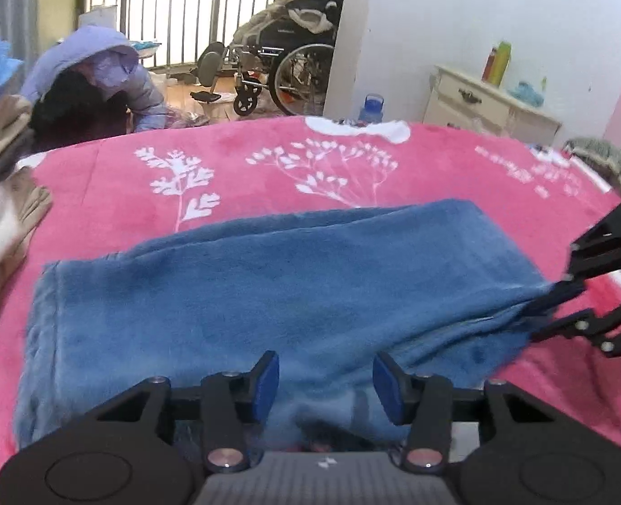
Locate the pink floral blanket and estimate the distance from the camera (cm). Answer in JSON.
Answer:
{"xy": [242, 170], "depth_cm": 38.4}

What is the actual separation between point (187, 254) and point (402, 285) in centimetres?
16.4

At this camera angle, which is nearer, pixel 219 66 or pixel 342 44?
pixel 342 44

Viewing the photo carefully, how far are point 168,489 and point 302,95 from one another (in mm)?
2110

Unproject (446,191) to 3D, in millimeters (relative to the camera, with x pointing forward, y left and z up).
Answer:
(426, -183, 85)

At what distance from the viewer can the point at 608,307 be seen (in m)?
0.307

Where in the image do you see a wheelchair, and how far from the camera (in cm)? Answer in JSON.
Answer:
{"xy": [278, 70], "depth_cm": 168.7}

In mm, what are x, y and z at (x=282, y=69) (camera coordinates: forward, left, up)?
(1710, 169, 1042)

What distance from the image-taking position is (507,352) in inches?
8.50

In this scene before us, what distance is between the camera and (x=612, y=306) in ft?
1.014

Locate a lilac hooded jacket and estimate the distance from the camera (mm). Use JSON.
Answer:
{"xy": [106, 70], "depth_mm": 663}

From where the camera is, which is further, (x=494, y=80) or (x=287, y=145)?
(x=494, y=80)

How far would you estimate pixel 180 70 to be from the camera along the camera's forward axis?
235.1 cm

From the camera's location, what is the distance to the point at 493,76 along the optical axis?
125.6 cm

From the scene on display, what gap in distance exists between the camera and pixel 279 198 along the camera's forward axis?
0.353 metres

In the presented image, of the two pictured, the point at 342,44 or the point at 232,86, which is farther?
the point at 232,86

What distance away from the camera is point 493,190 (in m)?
0.469

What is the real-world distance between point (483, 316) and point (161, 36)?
3011 millimetres

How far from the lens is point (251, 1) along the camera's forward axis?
2.218m

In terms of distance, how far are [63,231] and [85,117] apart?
0.630 m
